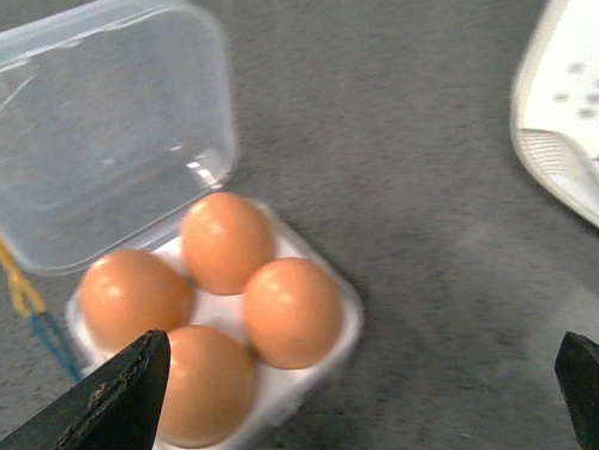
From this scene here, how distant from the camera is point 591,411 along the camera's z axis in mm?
86

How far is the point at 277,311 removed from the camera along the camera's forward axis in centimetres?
18.2

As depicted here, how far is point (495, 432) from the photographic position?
0.20 m

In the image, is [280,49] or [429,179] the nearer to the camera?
[429,179]

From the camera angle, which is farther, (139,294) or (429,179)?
(429,179)

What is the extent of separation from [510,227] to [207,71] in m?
0.19

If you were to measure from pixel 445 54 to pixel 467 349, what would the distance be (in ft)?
0.87

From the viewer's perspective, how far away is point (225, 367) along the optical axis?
0.17 metres

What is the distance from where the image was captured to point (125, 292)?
0.621 feet

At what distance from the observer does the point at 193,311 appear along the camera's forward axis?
0.21 metres

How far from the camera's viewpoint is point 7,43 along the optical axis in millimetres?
143

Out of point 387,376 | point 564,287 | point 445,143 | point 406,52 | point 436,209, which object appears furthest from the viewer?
point 406,52

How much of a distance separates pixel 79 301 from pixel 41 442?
0.15 meters

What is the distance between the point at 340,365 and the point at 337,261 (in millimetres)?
61

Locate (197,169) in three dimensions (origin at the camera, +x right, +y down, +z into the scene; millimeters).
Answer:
(-52, -28, 245)

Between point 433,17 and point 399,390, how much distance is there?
0.35 meters

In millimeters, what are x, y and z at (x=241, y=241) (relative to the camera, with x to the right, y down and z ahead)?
(-25, 7, 211)

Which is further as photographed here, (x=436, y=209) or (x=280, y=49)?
(x=280, y=49)

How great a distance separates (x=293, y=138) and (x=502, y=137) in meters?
0.14

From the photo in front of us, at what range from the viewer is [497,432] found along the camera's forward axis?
0.20m

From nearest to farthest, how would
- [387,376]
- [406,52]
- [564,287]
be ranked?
[387,376], [564,287], [406,52]

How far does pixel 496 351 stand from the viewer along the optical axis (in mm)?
227

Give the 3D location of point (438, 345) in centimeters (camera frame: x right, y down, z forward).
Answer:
(6.8, 5.9, 23.0)
